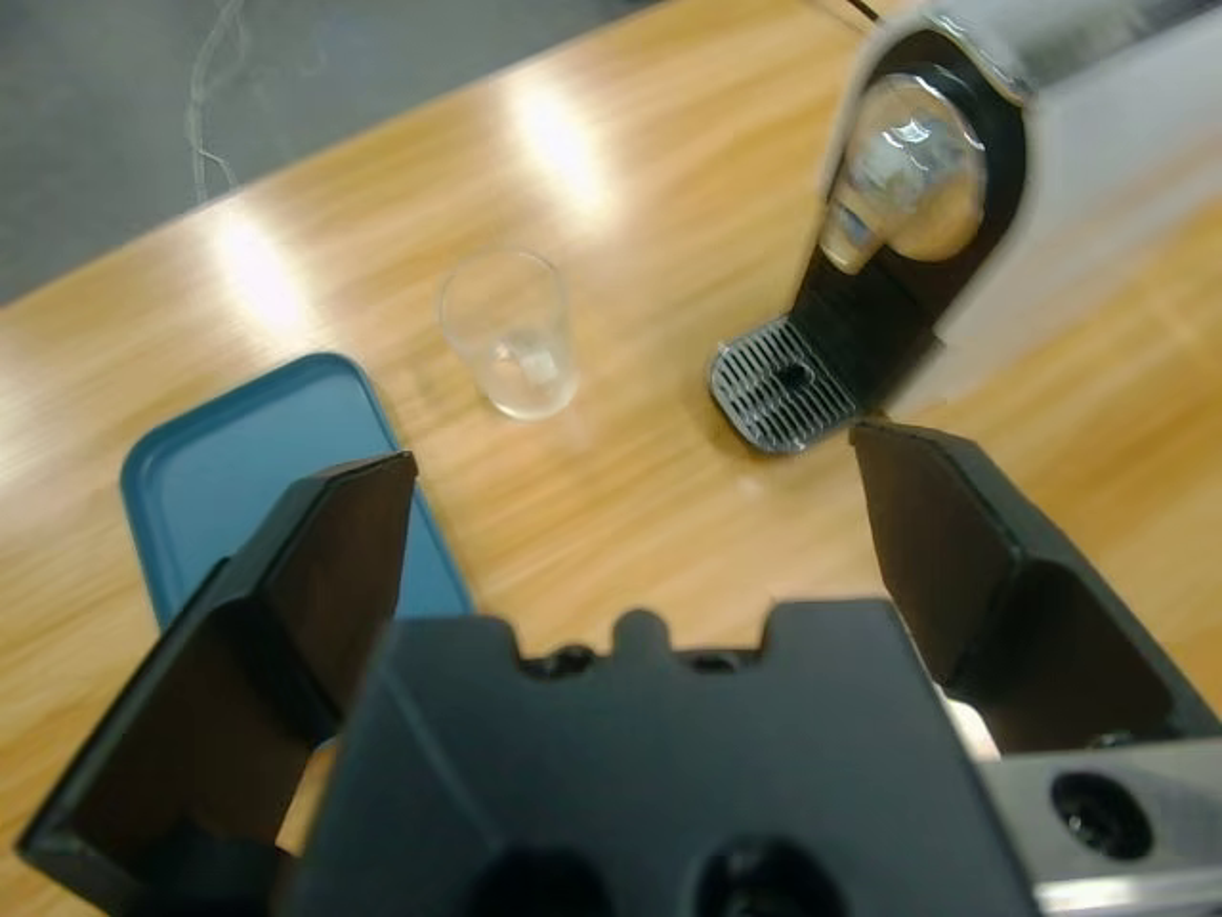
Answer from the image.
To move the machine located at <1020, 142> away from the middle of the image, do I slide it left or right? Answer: right
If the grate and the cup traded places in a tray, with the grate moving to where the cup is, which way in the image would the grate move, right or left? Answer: left
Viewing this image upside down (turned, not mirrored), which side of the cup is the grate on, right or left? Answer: left
